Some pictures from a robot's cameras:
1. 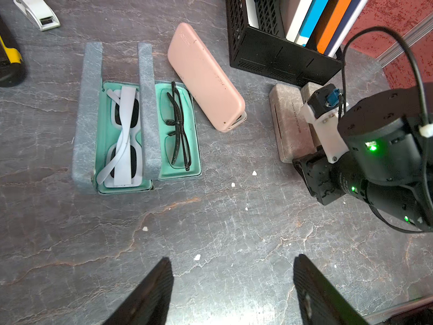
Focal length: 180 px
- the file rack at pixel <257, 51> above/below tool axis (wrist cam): Up: 10.8 centimetres
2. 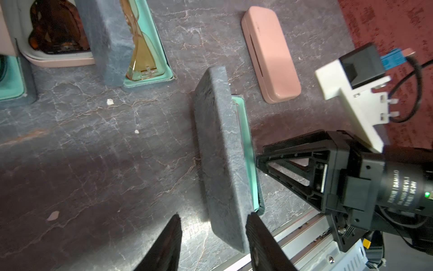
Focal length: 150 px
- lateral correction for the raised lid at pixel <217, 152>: Right: 0.3 centimetres
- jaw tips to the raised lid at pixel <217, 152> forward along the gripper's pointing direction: 5.9 centimetres
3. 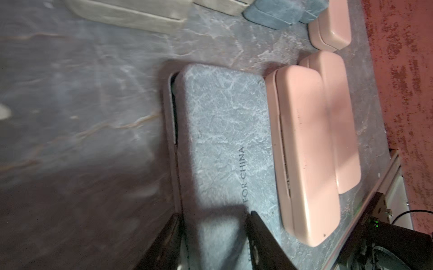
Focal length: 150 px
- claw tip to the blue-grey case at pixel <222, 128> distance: 5.4 centimetres
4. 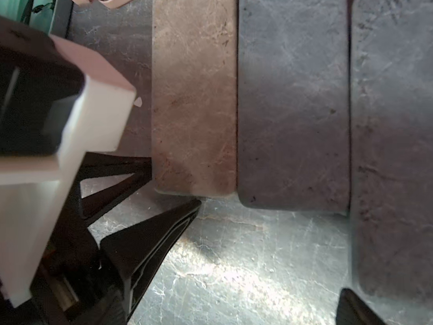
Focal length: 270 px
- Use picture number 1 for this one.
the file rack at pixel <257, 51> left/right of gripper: Right
